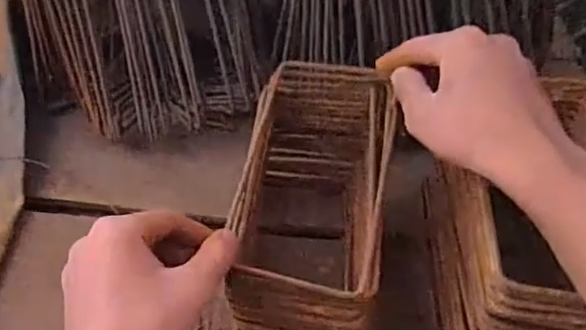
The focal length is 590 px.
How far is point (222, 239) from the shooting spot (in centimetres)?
37.2

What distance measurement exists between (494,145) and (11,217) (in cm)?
42.2

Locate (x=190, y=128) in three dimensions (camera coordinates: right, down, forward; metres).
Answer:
(-0.111, -0.038, 0.608)

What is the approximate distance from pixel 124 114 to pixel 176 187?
3.70 inches

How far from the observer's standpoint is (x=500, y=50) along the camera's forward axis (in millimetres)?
409

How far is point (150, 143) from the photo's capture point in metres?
0.606

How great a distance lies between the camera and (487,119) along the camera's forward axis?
38.7 cm

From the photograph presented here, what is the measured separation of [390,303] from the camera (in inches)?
21.56

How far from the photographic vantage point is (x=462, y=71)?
0.406m

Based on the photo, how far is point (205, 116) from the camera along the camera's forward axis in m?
0.610

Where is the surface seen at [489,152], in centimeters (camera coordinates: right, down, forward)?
(11.2, -0.6, 38.0)

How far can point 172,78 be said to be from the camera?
0.588m

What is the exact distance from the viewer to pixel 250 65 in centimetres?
61.6

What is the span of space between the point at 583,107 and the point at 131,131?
0.400 meters

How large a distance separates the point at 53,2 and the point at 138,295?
367mm

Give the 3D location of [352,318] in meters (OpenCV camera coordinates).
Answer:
(0.035, 0.100, 0.388)

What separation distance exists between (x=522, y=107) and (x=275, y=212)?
0.246 meters
